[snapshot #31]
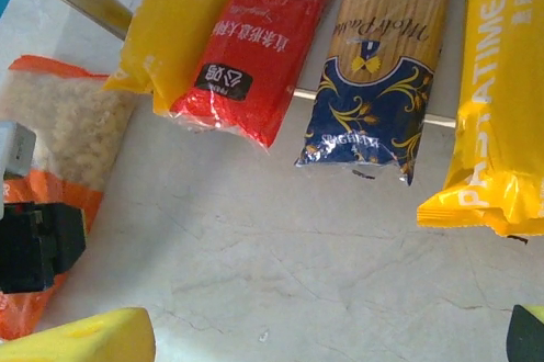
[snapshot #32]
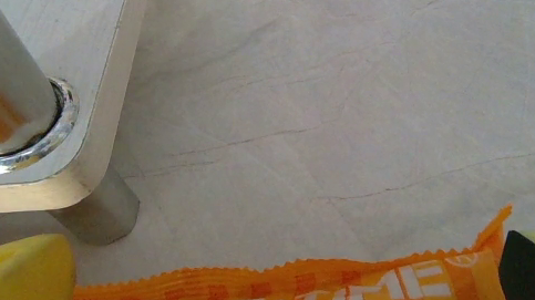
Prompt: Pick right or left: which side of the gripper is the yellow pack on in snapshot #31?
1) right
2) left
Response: 1

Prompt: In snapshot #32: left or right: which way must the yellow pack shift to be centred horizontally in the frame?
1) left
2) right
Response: 1

